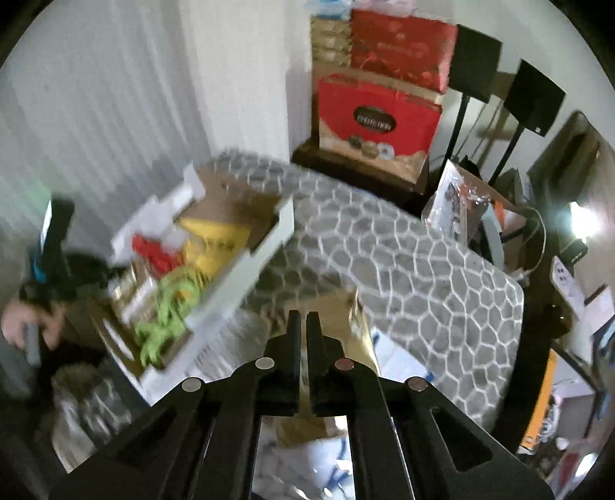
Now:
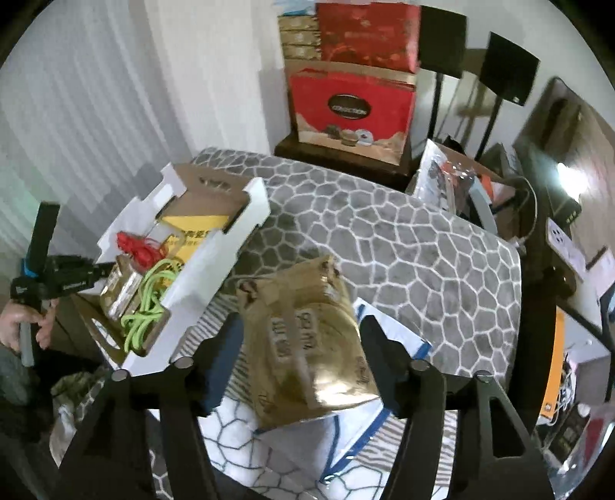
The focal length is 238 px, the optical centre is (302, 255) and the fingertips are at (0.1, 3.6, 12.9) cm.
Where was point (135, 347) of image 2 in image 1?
[153, 360]
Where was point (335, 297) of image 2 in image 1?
[359, 334]
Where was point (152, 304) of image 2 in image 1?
[170, 316]
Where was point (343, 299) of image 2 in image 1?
[365, 335]
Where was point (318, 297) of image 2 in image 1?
[344, 332]
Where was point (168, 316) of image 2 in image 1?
[190, 333]
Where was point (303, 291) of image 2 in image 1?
[329, 325]
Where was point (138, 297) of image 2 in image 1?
[154, 305]
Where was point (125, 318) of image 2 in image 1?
[140, 327]
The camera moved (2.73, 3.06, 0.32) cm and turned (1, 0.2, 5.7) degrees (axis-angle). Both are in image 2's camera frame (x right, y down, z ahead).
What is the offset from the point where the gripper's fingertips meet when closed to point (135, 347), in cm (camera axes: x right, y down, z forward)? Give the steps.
Match in image 1: (153, 360)
Lens distortion: too large to triangulate
Depth by eye ≈ 18.6 cm
Right of the camera ≈ -17.1 cm
Down from the camera ≈ 9.5 cm
Offset = (right, down, depth) − fingertips = (-17.1, 9.5, 18.6) − (0.1, 3.6, 12.9) = (-17.2, 5.9, 5.7) cm
Would closing now pinch that exact spot? no
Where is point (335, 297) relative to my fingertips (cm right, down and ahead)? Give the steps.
Match in image 1: (359, 334)
Lens distortion: too large to triangulate
Depth by eye ≈ 18.5 cm
Right of the camera = (x − centre x) × depth / focal length = (335 − 302) × 18.5 / 238 = 2.6 cm
Down from the camera = (y − centre y) × depth / focal length = (297 − 255) × 18.5 / 238 = 3.3 cm
Offset = (right, down, depth) − fingertips = (2.6, 3.3, 18.5) − (0.1, 3.6, 12.9) = (2.5, -0.3, 5.6) cm
Would closing now pinch that exact spot? no
